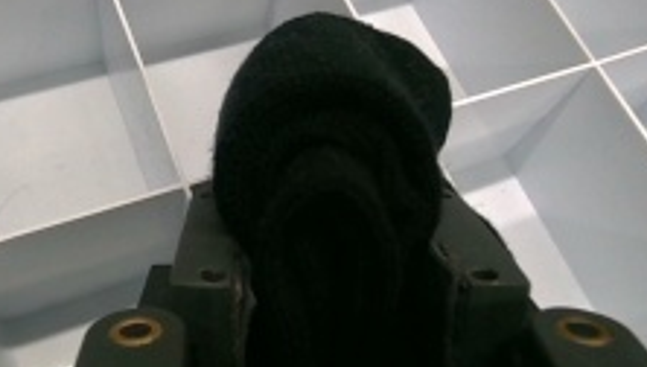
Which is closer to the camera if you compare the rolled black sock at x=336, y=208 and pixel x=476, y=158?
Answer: The rolled black sock at x=336, y=208 sits closer.
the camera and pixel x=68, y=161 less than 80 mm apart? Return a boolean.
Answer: false
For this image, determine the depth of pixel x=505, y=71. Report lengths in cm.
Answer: 22.1 cm, roughly.
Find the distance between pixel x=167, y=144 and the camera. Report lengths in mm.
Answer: Close to 145 mm.
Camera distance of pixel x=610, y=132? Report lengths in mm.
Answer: That's 190 mm.
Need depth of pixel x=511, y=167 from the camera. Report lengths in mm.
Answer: 230 mm from the camera.
